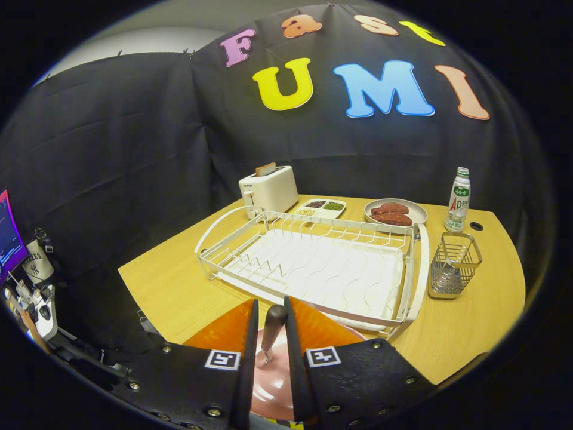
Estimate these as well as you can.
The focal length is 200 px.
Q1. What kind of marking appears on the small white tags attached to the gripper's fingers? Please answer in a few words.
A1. Black-and-white square marker patterns

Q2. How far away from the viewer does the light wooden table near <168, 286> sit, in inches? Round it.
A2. 14 inches

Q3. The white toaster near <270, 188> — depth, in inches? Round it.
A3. 24 inches

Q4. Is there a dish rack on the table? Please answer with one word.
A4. Yes

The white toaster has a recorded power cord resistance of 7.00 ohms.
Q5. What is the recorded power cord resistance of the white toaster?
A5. The recorded power cord resistance of the white toaster is 7.00 ohms.

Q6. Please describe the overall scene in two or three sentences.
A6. A gripper with orange fingers is holding a pink object in front of a wooden table, viewed through a wide-angle lens. On the table are a white dish rack, a toaster, dishes of food, a bottle and a metal wire basket. Black curtains hang behind the table, with large colourful letters attached to them.

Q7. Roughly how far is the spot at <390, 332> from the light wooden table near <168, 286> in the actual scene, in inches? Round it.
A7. 17 inches

